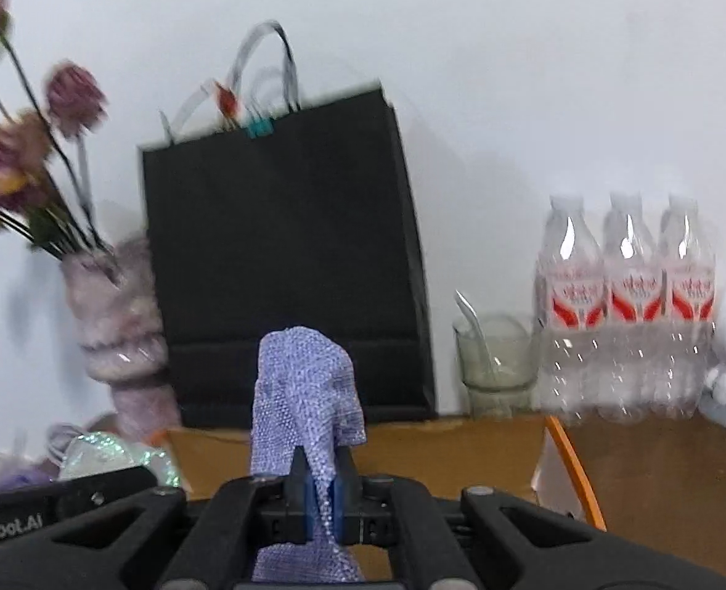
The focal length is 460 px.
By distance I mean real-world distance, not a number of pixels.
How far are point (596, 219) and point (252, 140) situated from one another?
0.342 m

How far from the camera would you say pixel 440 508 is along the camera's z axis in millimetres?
81

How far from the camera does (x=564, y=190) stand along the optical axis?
428 millimetres

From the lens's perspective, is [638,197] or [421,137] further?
[421,137]

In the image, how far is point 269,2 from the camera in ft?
1.442

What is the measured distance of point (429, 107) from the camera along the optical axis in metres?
0.438

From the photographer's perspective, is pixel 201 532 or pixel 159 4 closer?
pixel 201 532

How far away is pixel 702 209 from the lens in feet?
1.278

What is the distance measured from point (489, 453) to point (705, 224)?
0.342m

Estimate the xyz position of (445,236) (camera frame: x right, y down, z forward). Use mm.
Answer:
(86, -61, 468)

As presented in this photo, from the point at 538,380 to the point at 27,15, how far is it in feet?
2.989

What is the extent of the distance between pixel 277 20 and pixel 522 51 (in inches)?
10.41

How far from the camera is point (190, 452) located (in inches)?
14.72

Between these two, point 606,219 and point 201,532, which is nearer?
point 201,532

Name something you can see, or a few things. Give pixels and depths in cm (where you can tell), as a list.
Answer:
- black paper bag (285,268): 39.4 cm
- lilac drawstring pouch (307,391)
- brown worktop (689,490): 29.1 cm
- glass cup (495,364)
- white wall (504,58): 40.7 cm

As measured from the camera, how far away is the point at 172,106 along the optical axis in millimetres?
494

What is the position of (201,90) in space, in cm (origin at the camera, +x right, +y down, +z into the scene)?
(-18.4, -24.8, 48.4)

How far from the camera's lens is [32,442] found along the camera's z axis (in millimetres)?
739
